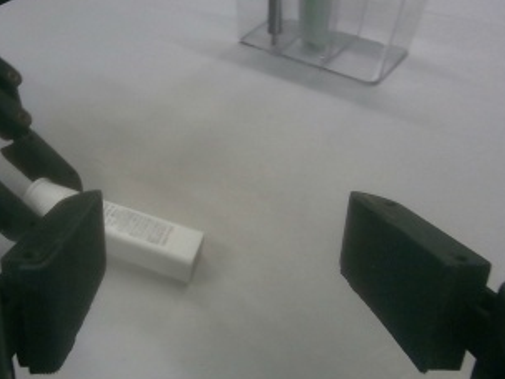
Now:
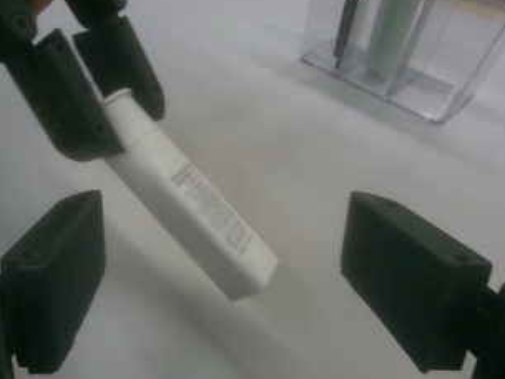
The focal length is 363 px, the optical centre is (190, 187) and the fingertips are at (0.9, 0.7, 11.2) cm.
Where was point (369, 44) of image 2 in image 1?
[299, 15]
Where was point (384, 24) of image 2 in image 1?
out of view
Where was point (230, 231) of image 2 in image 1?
[150, 233]
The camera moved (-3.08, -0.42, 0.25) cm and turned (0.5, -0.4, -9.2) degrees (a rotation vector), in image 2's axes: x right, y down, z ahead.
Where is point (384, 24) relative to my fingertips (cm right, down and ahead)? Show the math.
In image 1: out of view, so can't triangulate
Depth ~ 24.5 cm
Right of the camera ~ 13.3 cm
Down from the camera ~ -11.2 cm
From the fingertips = (right, down, depth) - fingertips = (13.3, -11.2, 24.5) - (0.9, 0.7, 11.2) = (12.4, -11.9, 13.3) cm
Is that point where the fingertips would close? no
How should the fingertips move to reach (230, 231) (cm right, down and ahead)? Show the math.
In image 1: (150, 233)
Lens distortion: small
With the camera's turn undone = (150, 233) rotated by (-0.5, 0.4, 9.2) degrees = (145, 229)
Disparity in x = 145 - 230 = -85 px
Pixels from centre = 145 - 190 = -45 px
Depth = (focal length * move right - pixels from centre * move ahead) / disparity = (363 * (-3.08) - (-45) * 0.25) / (-85) = (-1118.04 - (-11.25)) / (-85) = -1106.79 / (-85) = 13.0 cm
Right of the camera = (x - centre x) * depth / focal length = (230 - 190) * 13.0 / 363 = 1.4 cm
Down from the camera = (y - centre y) * depth / focal length = (231 - 187) * 13.0 / 363 = 1.6 cm
From the fingertips = (right, down, depth) - fingertips = (1.4, 1.6, 13.0) - (0.9, 0.7, 11.2) = (0.5, 0.9, 1.8) cm
Is that point where the fingertips would close? maybe
